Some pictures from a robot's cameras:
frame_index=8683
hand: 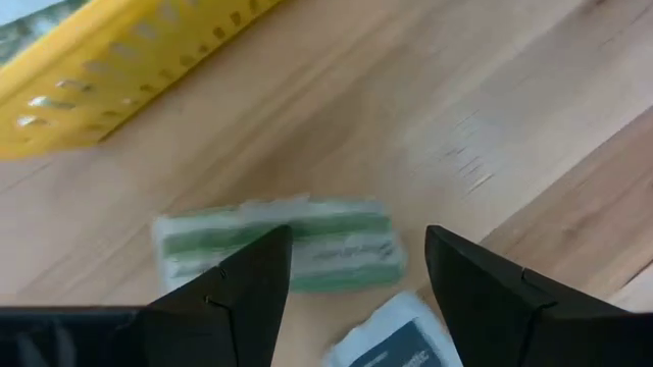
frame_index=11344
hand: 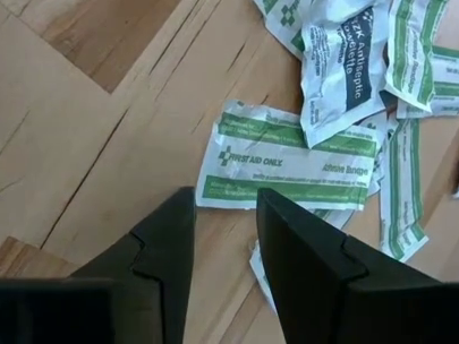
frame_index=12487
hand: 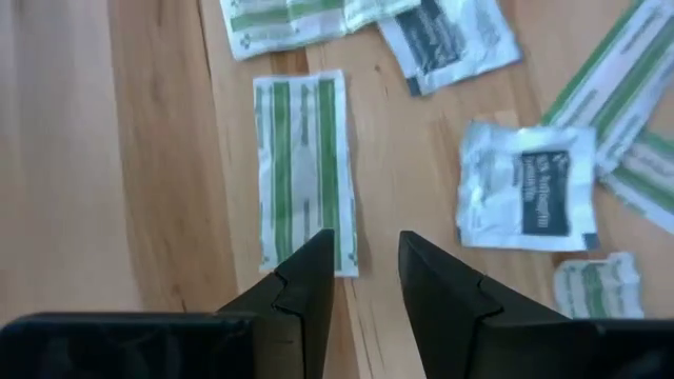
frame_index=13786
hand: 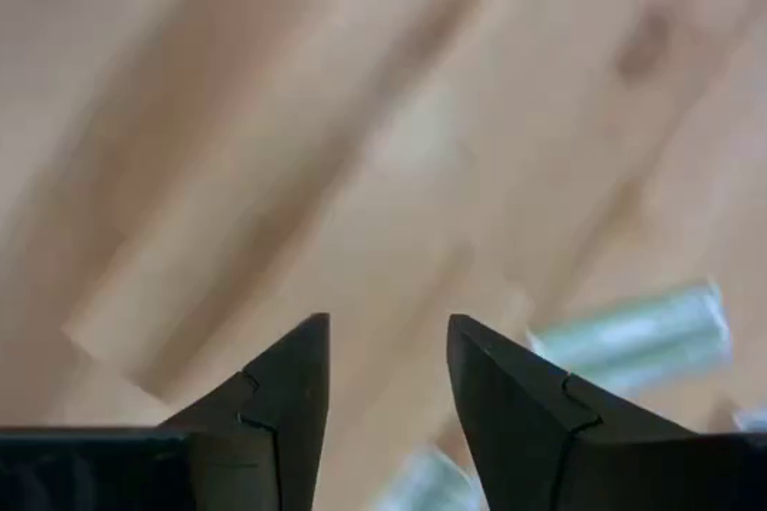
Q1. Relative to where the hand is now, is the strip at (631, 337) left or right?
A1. Right.

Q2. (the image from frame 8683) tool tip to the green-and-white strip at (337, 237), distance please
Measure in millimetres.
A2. 8 mm.

